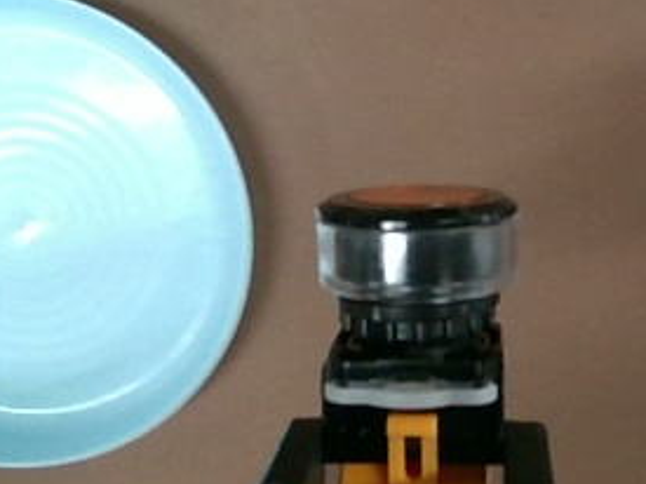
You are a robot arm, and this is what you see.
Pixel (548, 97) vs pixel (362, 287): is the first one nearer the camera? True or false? False
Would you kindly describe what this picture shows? A light blue round plate lies partly in view on a brown surface, next to a push-button switch with an orange-red top, a metallic-looking collar and a black body with a yellow-orange tab.
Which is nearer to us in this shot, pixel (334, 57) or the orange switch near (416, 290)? orange switch near (416, 290)
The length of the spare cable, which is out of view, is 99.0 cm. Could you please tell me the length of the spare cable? The spare cable is 99.0 cm long.
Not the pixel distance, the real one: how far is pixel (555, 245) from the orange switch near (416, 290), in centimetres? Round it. 24
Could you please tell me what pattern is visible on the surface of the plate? The plate has a pattern of concentric rings.
